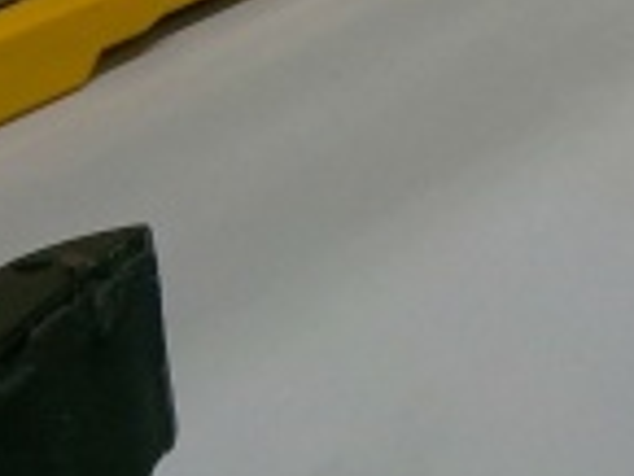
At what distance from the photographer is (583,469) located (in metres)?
0.166

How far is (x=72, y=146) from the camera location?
28.0 centimetres

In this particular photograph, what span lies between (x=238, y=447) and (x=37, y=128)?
13.8cm

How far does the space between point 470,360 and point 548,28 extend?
138mm

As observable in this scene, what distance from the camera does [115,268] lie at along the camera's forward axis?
0.088 m

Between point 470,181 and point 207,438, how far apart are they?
9.0 cm

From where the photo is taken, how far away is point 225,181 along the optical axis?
0.254 meters

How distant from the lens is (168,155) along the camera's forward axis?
0.880 ft

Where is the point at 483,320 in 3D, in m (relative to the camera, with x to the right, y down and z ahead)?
(0.035, 0.018, 0.199)

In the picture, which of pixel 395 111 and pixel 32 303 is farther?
pixel 395 111

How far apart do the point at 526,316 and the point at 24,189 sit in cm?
13.8

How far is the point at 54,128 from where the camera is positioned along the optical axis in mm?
288

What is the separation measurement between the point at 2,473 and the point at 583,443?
122 millimetres

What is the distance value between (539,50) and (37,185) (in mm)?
143

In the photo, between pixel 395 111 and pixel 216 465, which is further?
pixel 395 111

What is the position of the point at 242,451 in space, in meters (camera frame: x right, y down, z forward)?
(-0.013, 0.040, 0.186)

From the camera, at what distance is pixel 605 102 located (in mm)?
252

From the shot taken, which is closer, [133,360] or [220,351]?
[133,360]

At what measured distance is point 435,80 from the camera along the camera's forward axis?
27.5cm

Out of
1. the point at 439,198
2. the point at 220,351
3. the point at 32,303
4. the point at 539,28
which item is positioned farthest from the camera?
the point at 539,28

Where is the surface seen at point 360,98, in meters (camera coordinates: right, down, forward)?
(0.013, -0.040, 0.274)

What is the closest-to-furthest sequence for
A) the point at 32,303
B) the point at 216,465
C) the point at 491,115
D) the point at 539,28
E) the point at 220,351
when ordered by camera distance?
the point at 32,303 → the point at 216,465 → the point at 220,351 → the point at 491,115 → the point at 539,28

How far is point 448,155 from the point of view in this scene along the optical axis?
246 millimetres
